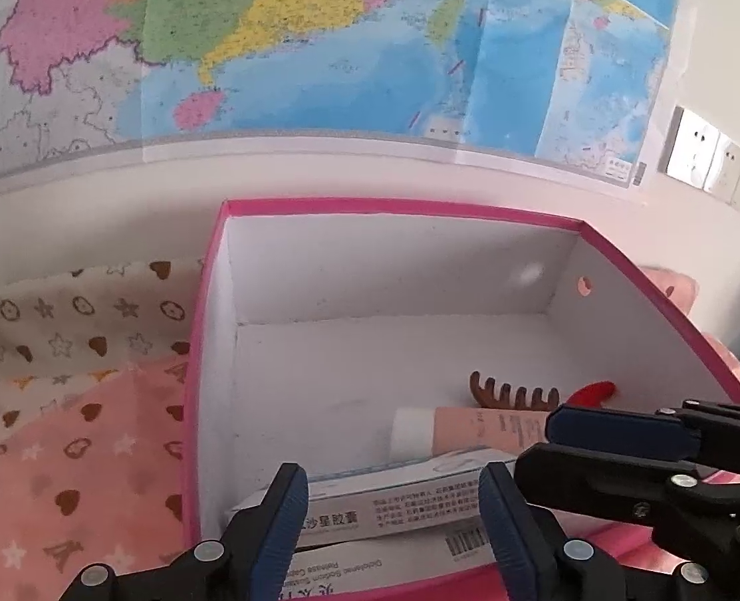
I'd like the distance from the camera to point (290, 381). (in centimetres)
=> ~27.3cm
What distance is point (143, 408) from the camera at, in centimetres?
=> ~24.3cm
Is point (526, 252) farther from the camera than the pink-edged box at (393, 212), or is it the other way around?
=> point (526, 252)
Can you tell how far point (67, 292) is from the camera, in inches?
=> ~10.5in
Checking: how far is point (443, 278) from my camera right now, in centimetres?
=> ~33.1cm
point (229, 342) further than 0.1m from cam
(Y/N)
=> Y
